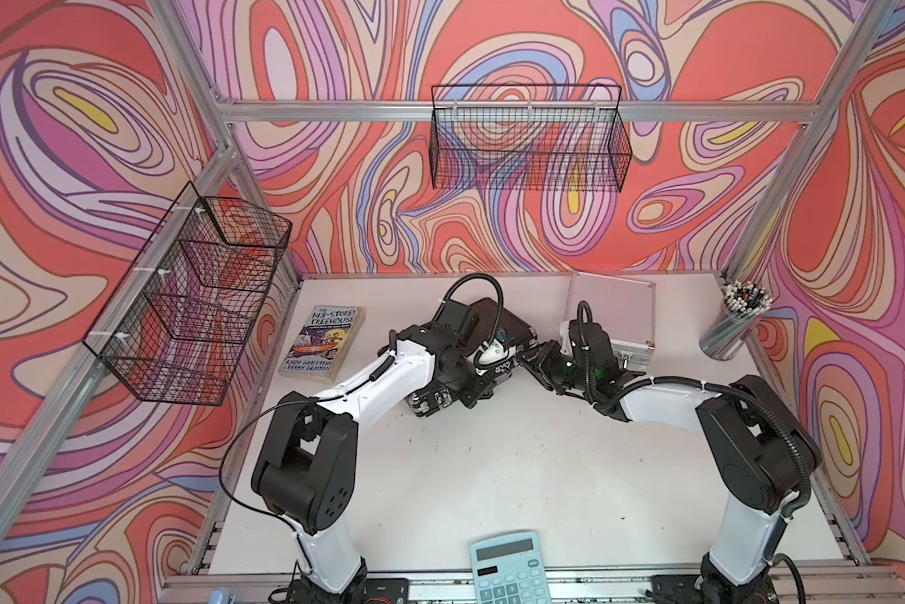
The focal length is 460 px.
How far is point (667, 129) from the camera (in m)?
0.968
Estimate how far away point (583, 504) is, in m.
0.852
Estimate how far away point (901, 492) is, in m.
0.753
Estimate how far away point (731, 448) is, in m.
0.503
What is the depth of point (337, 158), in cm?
100.0
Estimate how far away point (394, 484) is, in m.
0.880
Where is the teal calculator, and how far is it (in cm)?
(511, 588), 74.2 cm
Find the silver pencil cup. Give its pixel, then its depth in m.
(744, 303), 0.928 m
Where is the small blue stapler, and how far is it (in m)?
(220, 602), 0.720 m
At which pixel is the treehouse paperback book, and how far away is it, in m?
(325, 339), 1.054 m
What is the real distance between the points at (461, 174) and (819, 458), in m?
0.840
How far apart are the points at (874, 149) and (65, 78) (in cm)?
124.1
